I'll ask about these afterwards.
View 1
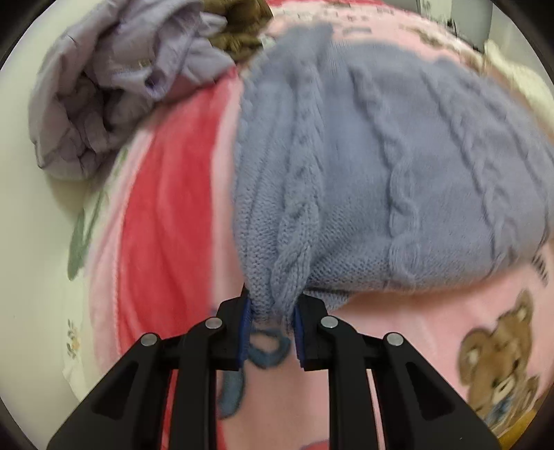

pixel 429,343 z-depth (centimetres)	11.4
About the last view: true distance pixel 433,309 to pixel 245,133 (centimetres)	19.3
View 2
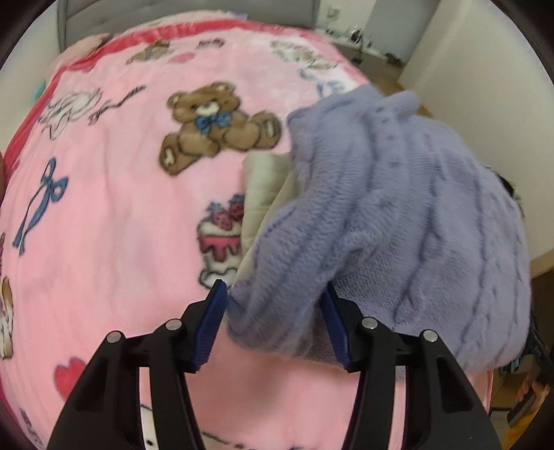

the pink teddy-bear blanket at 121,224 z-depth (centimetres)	21.7
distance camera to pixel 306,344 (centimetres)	10.7
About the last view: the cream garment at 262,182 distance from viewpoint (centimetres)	20.3
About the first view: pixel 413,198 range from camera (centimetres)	11.6
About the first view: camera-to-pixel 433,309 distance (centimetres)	12.2
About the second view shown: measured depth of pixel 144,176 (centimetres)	24.4
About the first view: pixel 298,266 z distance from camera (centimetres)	9.8
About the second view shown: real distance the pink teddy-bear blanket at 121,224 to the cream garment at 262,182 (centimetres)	18.5
